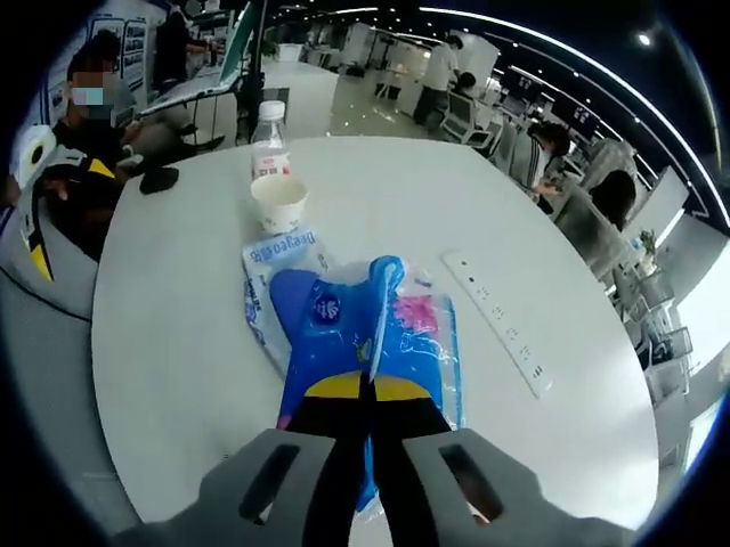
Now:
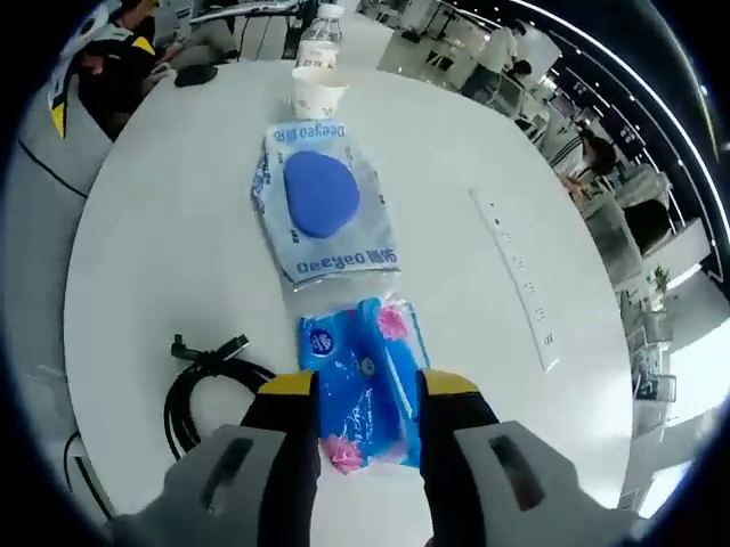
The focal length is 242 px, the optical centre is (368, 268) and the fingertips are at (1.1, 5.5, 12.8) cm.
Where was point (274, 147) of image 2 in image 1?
[254, 269]
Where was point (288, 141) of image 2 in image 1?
[265, 260]
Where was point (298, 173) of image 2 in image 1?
[283, 297]
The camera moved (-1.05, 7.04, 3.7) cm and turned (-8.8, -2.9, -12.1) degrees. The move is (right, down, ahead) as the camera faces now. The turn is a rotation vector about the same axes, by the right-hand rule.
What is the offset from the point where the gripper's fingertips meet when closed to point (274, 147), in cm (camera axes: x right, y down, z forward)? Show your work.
Match in image 1: (254, 269)
Lens distortion: too large to triangulate
Depth by eye ≈ 23.3 cm
Right of the camera ≈ -10.6 cm
Down from the camera ≈ -13.7 cm
From the fingertips = (right, down, depth) − fingertips = (-10.6, -13.7, 23.3) − (1.1, 5.5, 12.8) = (-11.7, -19.2, 10.5) cm
Is that point where the fingertips would close? no
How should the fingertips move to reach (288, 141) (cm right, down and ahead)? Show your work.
Match in image 1: (265, 260)
Lens distortion: too large to triangulate
Depth by eye ≈ 24.5 cm
Right of the camera ≈ -9.5 cm
Down from the camera ≈ -15.0 cm
From the fingertips = (right, down, depth) − fingertips = (-9.5, -15.0, 24.5) − (1.1, 5.5, 12.8) = (-10.6, -20.5, 11.7) cm
Is that point where the fingertips would close? no
